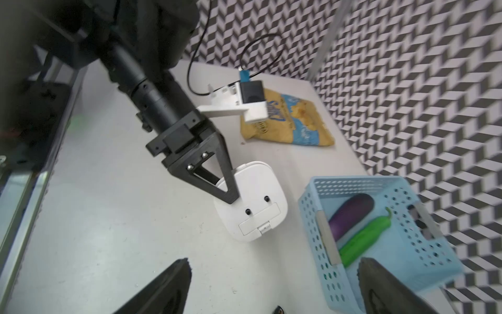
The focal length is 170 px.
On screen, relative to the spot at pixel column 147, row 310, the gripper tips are higher.
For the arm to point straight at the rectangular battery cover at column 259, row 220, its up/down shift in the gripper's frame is 2.2 inches down.
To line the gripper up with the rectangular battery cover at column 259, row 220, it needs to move 0.2 inches left.
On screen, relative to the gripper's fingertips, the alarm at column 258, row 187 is higher.
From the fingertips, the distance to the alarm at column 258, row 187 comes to 4.2 inches.
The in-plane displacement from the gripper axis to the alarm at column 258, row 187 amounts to 0.3 inches left and 0.9 inches down.
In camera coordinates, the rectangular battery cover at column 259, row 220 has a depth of 7.8 inches.
